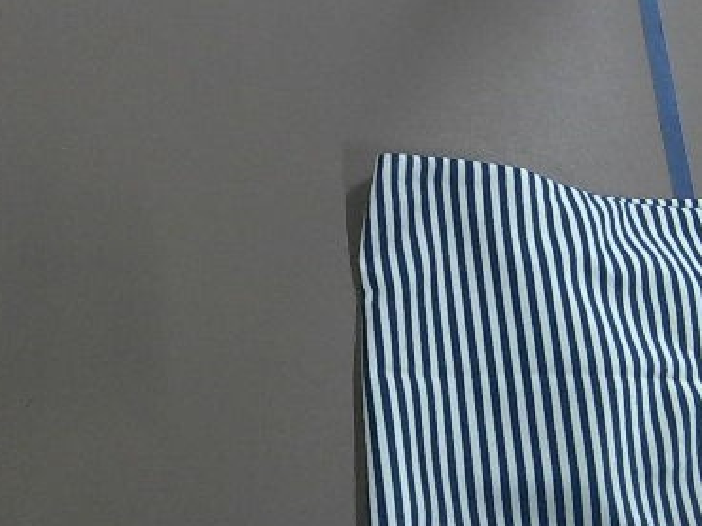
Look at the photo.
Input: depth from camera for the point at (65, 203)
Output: 13.2 inches
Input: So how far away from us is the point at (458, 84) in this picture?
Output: 15.0 inches
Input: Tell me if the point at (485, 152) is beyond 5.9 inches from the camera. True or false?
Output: True
